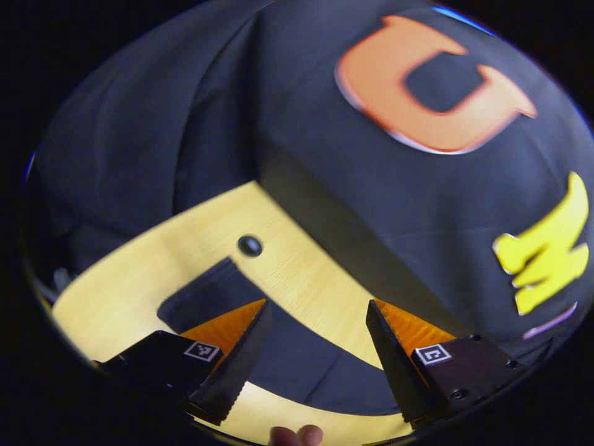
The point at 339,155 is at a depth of 31.4 centimeters.
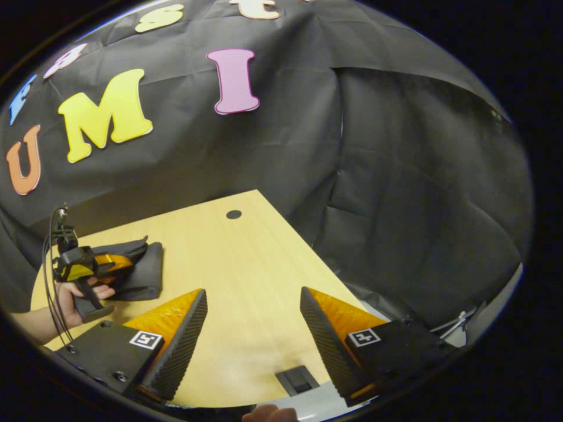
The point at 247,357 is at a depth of 22.5 centimeters.
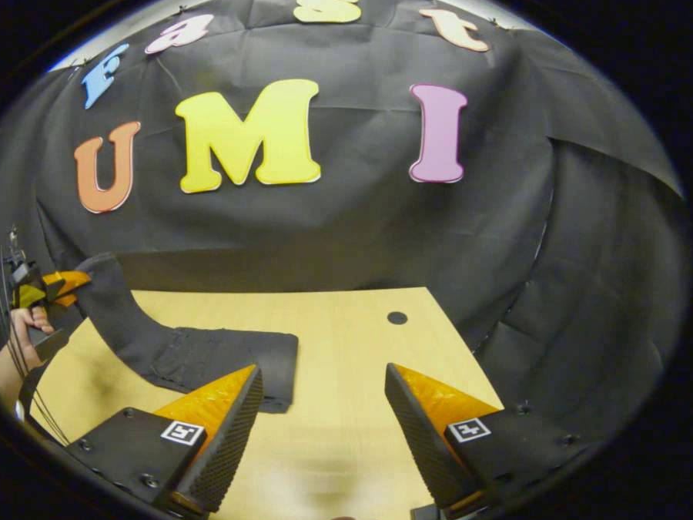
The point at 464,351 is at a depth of 47.5 centimeters.
